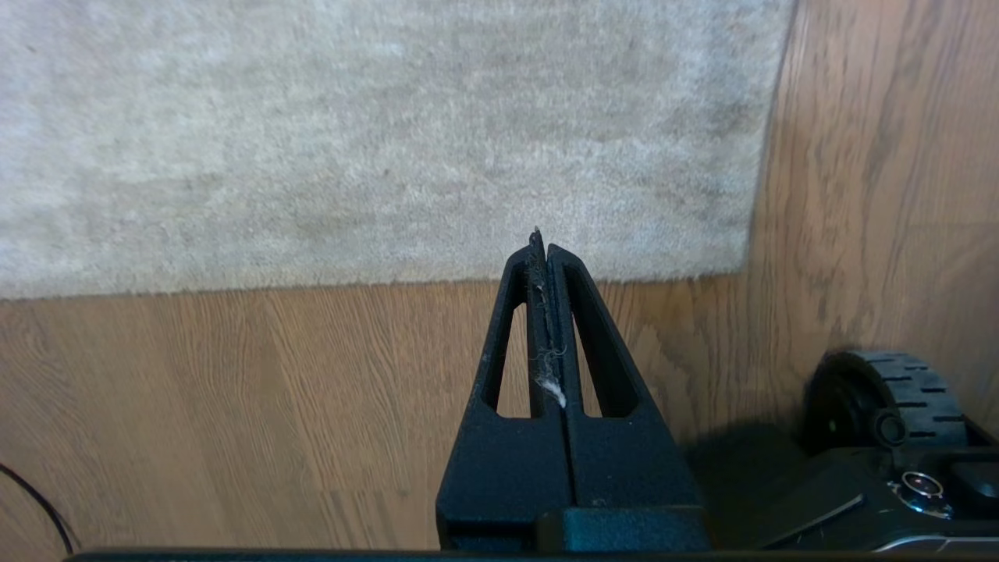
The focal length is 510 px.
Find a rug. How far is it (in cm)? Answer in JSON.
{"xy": [289, 143], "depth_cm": 45.8}
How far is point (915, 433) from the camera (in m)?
0.418
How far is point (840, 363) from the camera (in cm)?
49.9
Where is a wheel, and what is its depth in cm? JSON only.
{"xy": [869, 383], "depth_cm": 46.5}
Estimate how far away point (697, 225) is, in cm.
46.3
